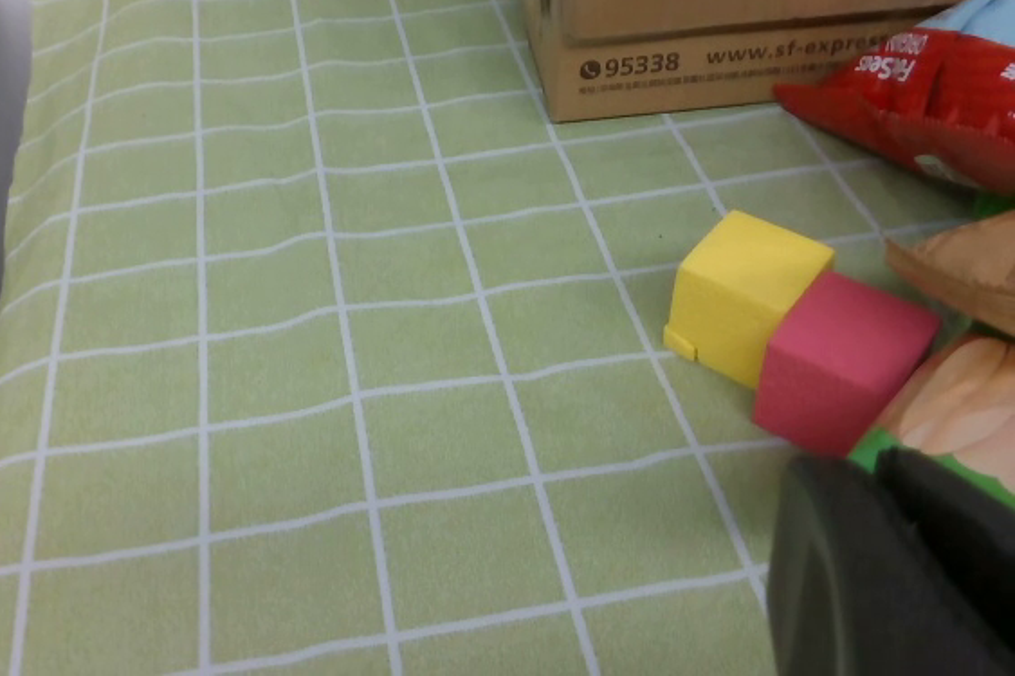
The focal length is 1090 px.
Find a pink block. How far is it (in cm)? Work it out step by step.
Pixel: (848, 343)
Edges: (799, 445), (877, 289)
Size in the image = sqrt((877 - 799)^2 + (445 - 289)^2) = 174 px
Actual size: about 5.1 cm
Distance from the camera = focal length * actual size / size in the image = 1090 * 5.1 / 174 = 31.9 cm
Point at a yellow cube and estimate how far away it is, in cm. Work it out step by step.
Pixel: (749, 271)
Edges: (697, 359), (779, 227)
Size in the image = sqrt((779 - 697)^2 + (359 - 227)^2) = 155 px
Actual size: about 4.9 cm
Distance from the camera = focal length * actual size / size in the image = 1090 * 4.9 / 155 = 34.5 cm
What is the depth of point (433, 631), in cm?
28.7
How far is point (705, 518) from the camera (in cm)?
30.9
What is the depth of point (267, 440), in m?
0.338
